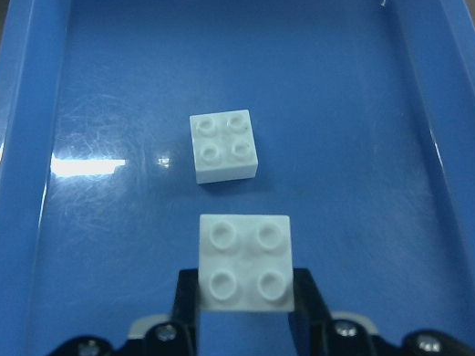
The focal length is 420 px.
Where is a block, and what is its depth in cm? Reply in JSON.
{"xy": [245, 272], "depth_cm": 14.4}
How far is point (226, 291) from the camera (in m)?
0.141
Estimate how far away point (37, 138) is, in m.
0.232
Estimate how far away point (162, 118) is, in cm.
24.7
